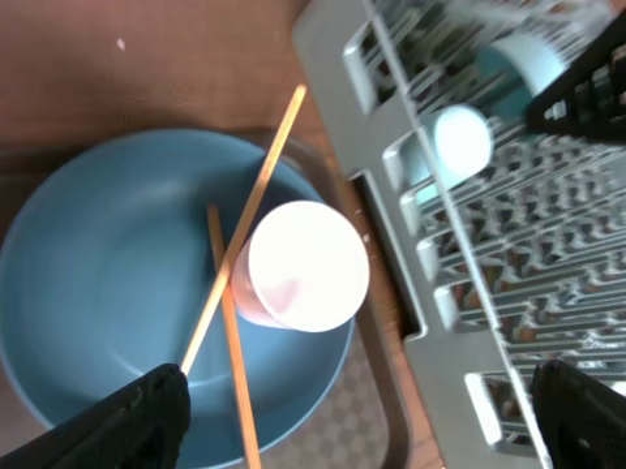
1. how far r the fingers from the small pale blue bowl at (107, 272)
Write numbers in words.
twenty-three centimetres
